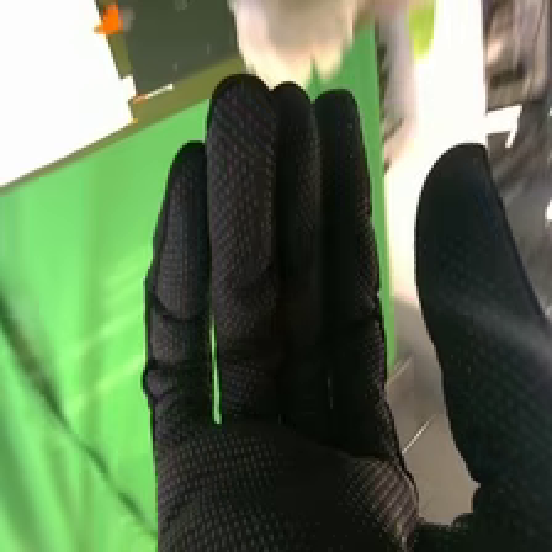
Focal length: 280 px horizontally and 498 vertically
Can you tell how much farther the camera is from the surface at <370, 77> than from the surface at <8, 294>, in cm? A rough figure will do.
39 cm
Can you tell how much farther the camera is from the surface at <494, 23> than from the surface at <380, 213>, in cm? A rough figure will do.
209 cm
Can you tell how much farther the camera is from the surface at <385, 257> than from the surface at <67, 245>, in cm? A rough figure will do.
59 cm
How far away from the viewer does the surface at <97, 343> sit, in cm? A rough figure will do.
111 cm
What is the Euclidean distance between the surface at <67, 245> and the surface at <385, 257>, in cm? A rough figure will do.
153 cm
